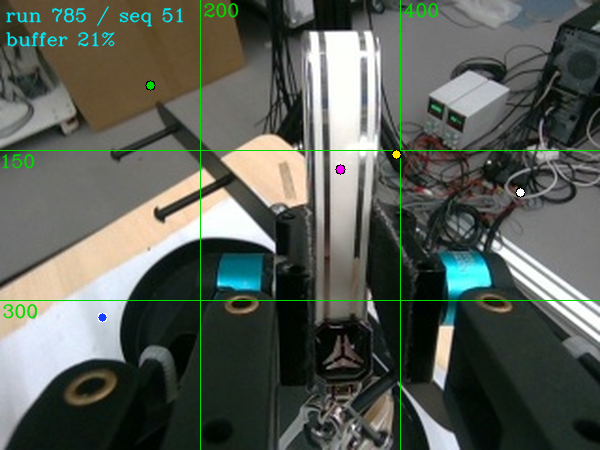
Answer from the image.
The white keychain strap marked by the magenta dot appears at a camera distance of 0.3 ft.
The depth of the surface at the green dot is 5.6 ft.
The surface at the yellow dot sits 4.2 ft from the camera.
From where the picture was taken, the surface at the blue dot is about 1.3 ft away.
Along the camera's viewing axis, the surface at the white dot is 3.9 ft out.
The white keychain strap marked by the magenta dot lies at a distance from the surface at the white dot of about 4.2 ft.
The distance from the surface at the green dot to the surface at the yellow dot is 3.5 ft.
